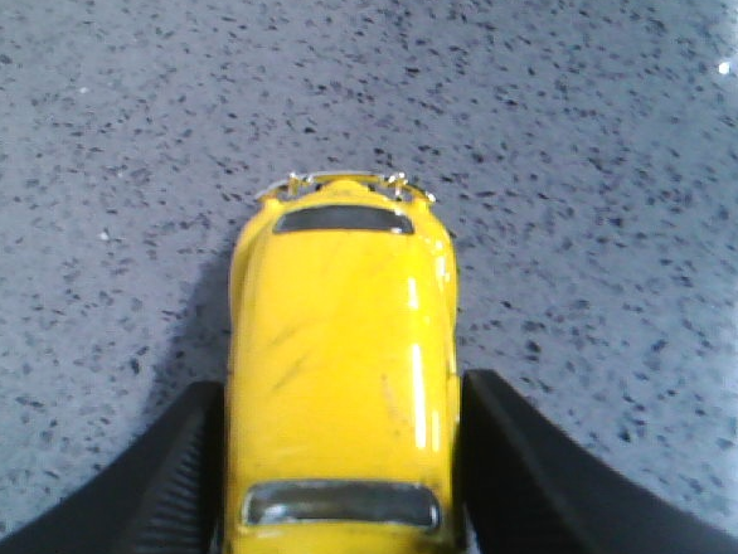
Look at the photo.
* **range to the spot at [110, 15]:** 7.4 inches
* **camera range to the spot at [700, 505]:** 5.2 inches
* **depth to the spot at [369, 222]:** 4.1 inches
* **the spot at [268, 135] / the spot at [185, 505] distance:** 4.3 inches
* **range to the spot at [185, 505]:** 3.4 inches
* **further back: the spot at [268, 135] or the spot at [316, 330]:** the spot at [268, 135]
